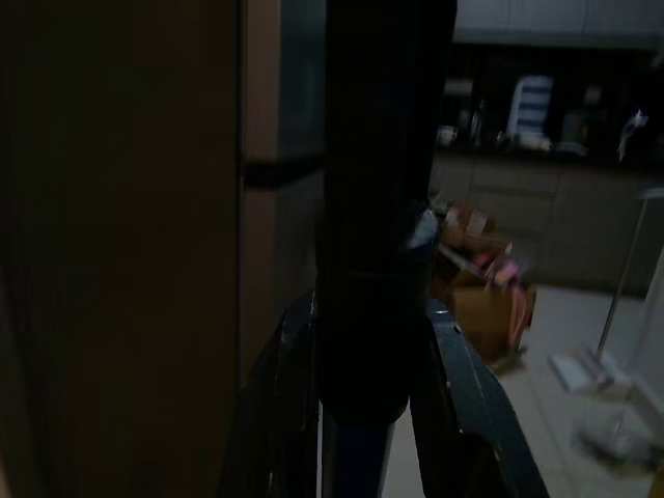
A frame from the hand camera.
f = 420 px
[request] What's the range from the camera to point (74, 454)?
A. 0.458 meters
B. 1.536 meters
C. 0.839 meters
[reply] C
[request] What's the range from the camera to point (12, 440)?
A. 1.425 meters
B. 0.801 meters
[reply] B
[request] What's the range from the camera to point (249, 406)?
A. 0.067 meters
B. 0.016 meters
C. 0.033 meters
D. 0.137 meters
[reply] A
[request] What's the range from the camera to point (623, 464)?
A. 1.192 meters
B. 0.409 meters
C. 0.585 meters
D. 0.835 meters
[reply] A
